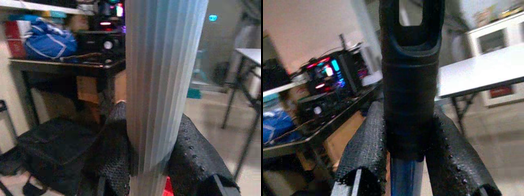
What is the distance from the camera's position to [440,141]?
66 millimetres

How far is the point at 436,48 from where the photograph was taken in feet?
0.207

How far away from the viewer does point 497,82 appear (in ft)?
2.140

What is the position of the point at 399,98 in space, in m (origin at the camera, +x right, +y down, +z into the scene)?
(0.003, 0.001, 0.067)

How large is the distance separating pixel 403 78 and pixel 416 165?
49mm

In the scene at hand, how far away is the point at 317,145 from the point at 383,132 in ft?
3.007

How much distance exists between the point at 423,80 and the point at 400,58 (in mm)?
12

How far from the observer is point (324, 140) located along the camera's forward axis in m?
0.910

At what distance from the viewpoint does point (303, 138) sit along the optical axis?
86.1 centimetres

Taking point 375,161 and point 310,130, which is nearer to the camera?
point 375,161

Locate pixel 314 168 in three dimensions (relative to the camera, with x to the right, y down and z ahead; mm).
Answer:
(-407, 374, 852)

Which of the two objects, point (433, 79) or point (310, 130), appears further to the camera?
point (310, 130)

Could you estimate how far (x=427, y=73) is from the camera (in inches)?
2.47

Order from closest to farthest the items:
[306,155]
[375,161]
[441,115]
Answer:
1. [375,161]
2. [441,115]
3. [306,155]

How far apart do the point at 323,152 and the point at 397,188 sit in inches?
35.65

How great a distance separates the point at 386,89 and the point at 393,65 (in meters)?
0.011

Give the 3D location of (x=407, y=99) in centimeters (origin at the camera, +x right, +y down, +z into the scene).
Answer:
(0.6, 0.1, 6.6)

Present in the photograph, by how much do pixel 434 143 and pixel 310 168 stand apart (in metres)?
0.968

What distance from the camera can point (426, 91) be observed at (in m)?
0.066

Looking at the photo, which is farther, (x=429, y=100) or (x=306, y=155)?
(x=306, y=155)

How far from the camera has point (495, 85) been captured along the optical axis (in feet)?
2.141

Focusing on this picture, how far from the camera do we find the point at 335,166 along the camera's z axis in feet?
2.996

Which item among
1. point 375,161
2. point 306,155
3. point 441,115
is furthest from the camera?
point 306,155
